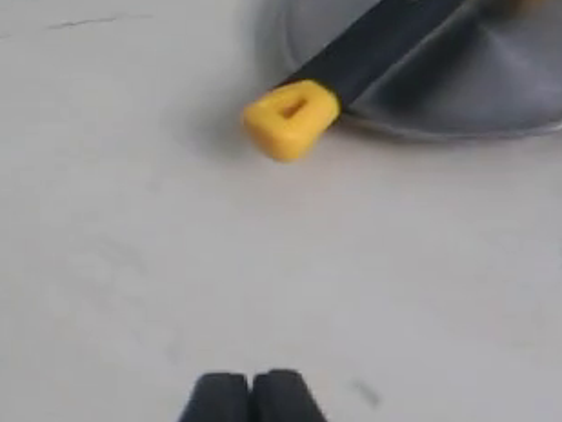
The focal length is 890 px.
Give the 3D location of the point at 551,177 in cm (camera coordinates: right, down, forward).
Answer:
(11.5, -1.5, 39.0)

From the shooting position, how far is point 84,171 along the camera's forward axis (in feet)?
1.52

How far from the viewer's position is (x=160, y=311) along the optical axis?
1.303 ft

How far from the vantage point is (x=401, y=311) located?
1.205 ft

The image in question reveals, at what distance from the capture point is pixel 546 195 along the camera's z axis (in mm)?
385

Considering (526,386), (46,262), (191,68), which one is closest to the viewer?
(526,386)

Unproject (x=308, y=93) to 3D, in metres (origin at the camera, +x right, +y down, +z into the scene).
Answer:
(0.012, -0.053, 0.408)

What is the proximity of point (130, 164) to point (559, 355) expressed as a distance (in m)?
0.23

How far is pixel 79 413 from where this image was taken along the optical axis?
14.82 inches

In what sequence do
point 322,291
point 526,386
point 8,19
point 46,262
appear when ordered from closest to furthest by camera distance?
point 526,386 < point 322,291 < point 46,262 < point 8,19

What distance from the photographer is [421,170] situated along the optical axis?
40.9cm

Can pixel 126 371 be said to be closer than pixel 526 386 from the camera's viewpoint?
No

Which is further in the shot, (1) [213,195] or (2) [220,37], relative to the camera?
(2) [220,37]

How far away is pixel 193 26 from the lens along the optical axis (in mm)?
515

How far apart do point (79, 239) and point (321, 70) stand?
143mm

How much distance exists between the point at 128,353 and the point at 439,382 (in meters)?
0.13

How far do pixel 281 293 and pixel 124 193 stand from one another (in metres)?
0.11

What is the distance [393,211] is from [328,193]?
0.03 meters

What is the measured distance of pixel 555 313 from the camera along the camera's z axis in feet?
1.15

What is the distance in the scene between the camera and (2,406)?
1.273ft

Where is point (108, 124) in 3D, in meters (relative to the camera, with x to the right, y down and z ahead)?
(-0.094, -0.047, 0.481)

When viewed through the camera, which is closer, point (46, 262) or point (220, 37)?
point (46, 262)

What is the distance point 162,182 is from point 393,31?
13.4cm
